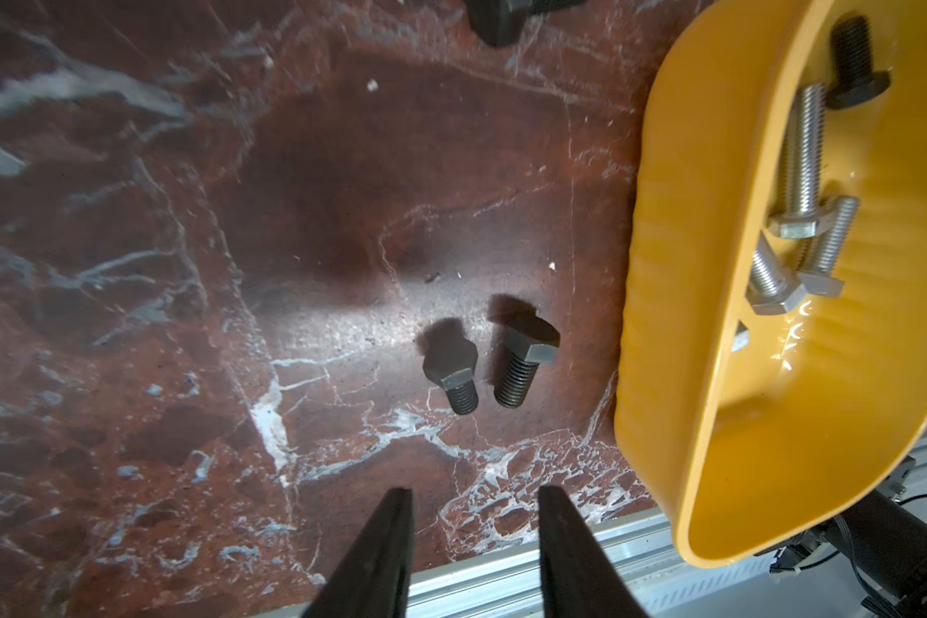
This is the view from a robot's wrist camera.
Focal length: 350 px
Cam-frame end effector up/down to face the silver bolt at x=823, y=250:
Up.
TCP vertical move in camera frame for the black bolt at x=861, y=85:
Up.
the silver threaded shaft at x=809, y=99 lateral displacement from the gripper axis:
Right by 15 cm.
the silver bolt at x=823, y=250 L-R distance from jaws:
Right by 19 cm.
the black bolt at x=861, y=85 offset left or right of the jaws:
Right by 17 cm.
hand-cam up/down offset from the gripper's centerline to the silver threaded shaft at x=809, y=99:
Up by 10 cm.
